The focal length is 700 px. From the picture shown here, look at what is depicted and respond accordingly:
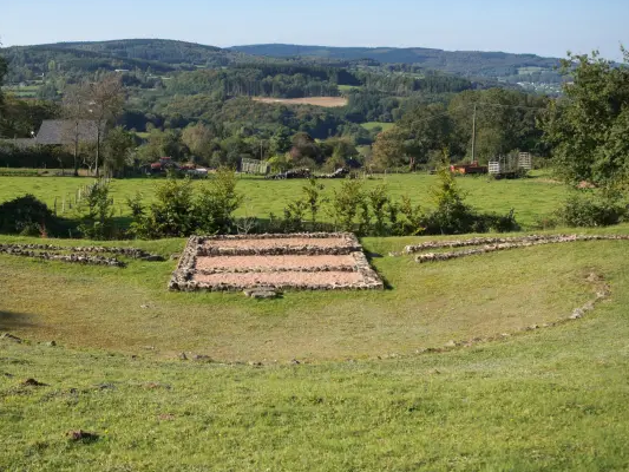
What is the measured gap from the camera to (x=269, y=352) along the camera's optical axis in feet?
53.0

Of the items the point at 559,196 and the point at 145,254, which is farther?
the point at 559,196

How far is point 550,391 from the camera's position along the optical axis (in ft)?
35.3

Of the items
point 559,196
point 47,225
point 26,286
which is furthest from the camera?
point 559,196

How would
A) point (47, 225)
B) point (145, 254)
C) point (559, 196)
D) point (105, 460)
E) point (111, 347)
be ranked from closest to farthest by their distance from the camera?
1. point (105, 460)
2. point (111, 347)
3. point (145, 254)
4. point (47, 225)
5. point (559, 196)

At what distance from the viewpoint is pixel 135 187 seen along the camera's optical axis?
5140 cm

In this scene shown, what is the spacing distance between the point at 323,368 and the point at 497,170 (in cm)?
4685

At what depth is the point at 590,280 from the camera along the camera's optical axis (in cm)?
1992

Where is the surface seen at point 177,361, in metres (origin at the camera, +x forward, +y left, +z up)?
(14.45, 2.86, -2.62)

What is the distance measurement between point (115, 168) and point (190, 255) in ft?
126

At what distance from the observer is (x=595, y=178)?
1173 inches

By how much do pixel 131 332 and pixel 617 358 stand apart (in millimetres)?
11098

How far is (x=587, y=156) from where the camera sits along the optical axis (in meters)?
30.1

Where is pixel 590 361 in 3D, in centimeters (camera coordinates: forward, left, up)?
(1268, -483, -220)

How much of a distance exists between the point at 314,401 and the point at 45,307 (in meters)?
11.5

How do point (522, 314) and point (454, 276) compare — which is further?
point (454, 276)

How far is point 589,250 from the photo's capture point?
22800 millimetres

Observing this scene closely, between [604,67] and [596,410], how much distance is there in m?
23.9

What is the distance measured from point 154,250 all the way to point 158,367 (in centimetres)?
1332

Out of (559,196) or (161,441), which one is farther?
(559,196)

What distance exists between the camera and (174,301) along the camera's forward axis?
67.9 feet

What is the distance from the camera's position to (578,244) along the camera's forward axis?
77.4 feet

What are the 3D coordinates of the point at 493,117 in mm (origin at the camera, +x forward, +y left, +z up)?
(79341, -19986, 13290)
